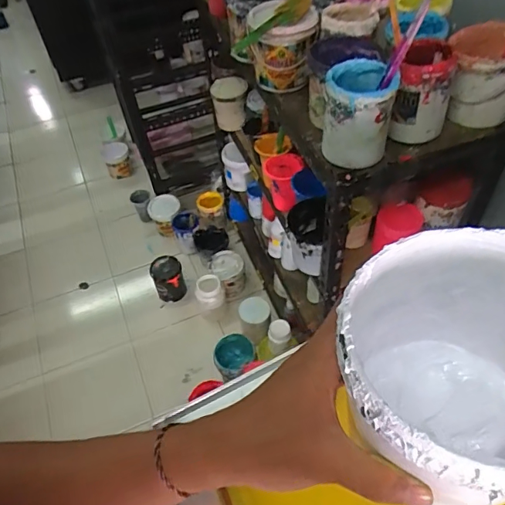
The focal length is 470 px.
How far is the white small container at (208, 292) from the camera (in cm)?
156.9
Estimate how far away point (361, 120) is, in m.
0.667
